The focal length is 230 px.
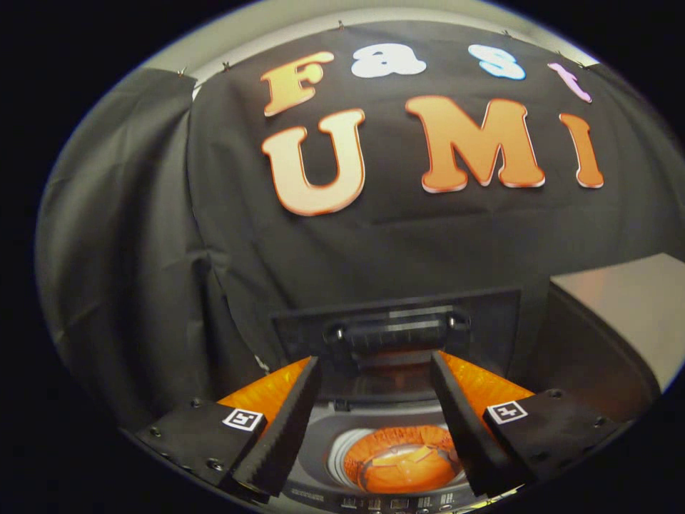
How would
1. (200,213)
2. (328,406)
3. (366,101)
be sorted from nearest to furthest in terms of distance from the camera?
(328,406) → (366,101) → (200,213)

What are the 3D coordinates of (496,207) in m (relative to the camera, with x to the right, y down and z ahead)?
(0.413, -0.162, 0.523)

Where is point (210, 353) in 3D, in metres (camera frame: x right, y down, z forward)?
(-0.468, 0.368, 0.650)

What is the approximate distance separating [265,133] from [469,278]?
2.680 feet

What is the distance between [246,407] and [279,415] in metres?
0.017

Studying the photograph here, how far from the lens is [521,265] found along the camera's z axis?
541mm

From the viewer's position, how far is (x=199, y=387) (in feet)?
1.839

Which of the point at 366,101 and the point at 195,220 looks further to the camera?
the point at 195,220

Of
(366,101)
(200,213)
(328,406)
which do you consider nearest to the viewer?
(328,406)

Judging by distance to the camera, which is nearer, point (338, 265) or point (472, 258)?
point (472, 258)

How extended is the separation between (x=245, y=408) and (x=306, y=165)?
26.49 inches

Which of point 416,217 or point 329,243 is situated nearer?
point 416,217

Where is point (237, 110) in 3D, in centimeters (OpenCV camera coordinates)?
(-41.2, -61.9, 63.1)

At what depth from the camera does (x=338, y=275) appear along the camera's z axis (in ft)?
2.338

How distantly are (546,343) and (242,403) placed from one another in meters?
0.857

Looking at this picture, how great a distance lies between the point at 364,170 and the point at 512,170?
418 mm

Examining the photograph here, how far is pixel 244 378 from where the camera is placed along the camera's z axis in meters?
0.729

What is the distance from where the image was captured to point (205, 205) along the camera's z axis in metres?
0.705

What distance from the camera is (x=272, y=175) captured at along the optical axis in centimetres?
66.7

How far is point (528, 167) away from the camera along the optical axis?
1.497 feet

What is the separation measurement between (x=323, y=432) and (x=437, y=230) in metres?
0.615

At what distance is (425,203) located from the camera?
0.577 meters

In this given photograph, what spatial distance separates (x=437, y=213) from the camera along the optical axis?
0.577m
